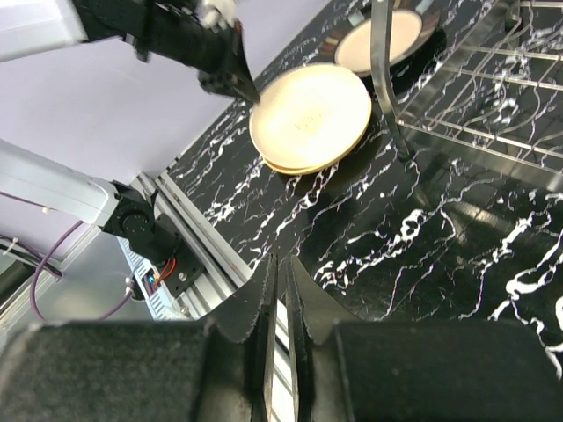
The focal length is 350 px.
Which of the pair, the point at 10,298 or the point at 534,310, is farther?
the point at 10,298

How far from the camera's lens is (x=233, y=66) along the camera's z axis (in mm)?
509

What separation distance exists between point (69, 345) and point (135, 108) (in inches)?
33.03

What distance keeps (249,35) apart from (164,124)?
0.976 feet

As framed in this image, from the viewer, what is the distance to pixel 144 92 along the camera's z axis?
763mm

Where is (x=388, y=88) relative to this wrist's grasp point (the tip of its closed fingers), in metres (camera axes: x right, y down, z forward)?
(0.117, -0.160, 0.233)

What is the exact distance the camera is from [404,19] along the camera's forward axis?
61.2 cm

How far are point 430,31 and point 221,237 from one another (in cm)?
47.5

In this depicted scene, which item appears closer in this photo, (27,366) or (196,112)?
(27,366)

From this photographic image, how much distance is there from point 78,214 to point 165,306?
19.3cm

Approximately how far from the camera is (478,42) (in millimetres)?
509

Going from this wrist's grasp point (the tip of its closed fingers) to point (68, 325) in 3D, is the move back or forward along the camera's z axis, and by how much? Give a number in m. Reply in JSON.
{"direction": "back", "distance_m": 0.115}

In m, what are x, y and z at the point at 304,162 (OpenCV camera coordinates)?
(0.031, -0.083, 0.546)

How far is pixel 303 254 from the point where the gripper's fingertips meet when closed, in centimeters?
33.1

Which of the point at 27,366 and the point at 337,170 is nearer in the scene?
the point at 27,366

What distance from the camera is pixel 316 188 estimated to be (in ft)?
1.728

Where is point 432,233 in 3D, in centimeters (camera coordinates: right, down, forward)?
(17.2, 2.2, 40.0)

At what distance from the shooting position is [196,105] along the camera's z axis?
84.2cm

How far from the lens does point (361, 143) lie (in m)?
0.529

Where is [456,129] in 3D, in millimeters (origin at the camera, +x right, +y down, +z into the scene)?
(227, -113, 454)

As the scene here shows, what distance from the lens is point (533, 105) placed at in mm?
418

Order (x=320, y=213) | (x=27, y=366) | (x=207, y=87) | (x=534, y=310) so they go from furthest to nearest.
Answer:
1. (x=207, y=87)
2. (x=320, y=213)
3. (x=534, y=310)
4. (x=27, y=366)

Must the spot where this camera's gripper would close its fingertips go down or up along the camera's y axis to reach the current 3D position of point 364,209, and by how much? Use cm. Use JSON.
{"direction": "up", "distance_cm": 2.6}

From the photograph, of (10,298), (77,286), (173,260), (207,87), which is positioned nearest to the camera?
(207,87)

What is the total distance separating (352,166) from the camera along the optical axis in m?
0.513

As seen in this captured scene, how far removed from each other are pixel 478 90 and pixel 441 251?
0.810 feet

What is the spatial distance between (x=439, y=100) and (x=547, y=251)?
0.259 meters
